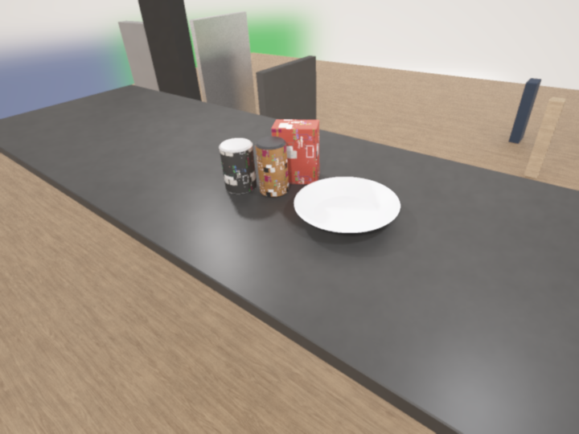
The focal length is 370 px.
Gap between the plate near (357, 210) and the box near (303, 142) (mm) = 31
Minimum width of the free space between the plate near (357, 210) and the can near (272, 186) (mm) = 45
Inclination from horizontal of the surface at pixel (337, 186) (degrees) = 34
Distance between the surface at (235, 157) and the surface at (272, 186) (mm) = 100
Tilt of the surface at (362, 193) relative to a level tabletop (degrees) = 31
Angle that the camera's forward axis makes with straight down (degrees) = 56
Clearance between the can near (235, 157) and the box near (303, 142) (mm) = 44
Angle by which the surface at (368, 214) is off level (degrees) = 0
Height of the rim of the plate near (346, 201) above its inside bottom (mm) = 26
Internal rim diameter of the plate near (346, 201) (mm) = 205
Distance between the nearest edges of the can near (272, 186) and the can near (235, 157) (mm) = 13
